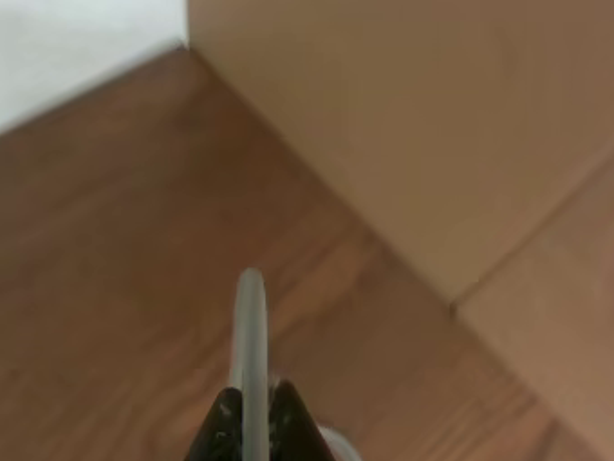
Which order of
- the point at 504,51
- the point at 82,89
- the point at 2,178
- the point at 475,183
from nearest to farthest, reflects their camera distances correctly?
the point at 504,51 → the point at 475,183 → the point at 2,178 → the point at 82,89

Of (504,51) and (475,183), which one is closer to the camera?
(504,51)

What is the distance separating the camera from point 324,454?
0.071 meters

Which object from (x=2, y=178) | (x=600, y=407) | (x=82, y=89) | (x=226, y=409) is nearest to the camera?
(x=226, y=409)

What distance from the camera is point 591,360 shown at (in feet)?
1.479

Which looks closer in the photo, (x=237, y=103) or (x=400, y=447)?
(x=400, y=447)

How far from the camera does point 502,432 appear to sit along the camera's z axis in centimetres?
50.3

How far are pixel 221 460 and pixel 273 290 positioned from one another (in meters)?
0.458

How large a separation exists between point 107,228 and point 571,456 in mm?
441

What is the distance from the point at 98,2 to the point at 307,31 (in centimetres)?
21.1

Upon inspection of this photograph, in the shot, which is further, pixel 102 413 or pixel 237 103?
pixel 237 103

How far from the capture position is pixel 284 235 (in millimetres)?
554

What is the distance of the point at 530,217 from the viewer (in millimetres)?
415

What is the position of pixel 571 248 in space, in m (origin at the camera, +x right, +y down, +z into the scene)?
(0.171, 0.012, 0.402)

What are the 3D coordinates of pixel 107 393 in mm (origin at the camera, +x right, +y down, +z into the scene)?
(-161, 131, 456)

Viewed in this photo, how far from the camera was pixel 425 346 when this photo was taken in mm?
527

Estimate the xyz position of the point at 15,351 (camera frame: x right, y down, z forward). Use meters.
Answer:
(-0.240, 0.100, 0.457)

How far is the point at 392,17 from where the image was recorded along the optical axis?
1.318ft

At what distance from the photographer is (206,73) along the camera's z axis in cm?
63.6

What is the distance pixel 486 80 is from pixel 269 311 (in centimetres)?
25.9

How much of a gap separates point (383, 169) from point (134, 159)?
242 mm

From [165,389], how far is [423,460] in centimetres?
21.4

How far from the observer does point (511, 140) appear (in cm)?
38.7
